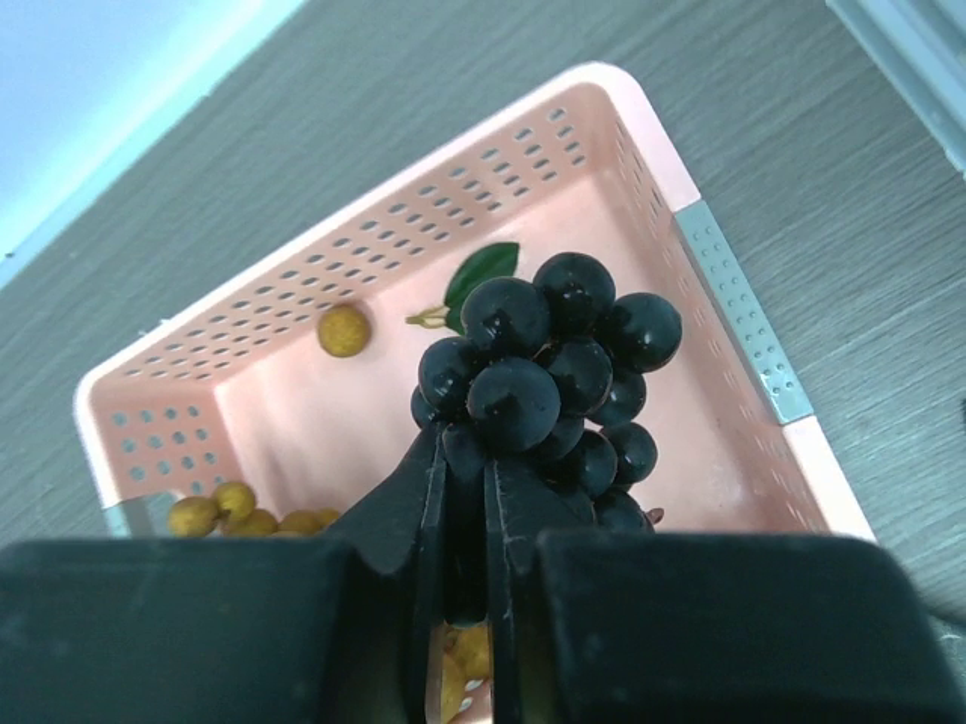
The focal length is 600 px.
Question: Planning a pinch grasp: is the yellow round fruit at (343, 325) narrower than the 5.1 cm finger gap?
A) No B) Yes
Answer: B) Yes

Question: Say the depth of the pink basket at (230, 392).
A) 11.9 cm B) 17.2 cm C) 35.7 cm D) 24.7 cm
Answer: C) 35.7 cm

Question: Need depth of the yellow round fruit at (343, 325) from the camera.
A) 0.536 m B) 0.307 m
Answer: B) 0.307 m

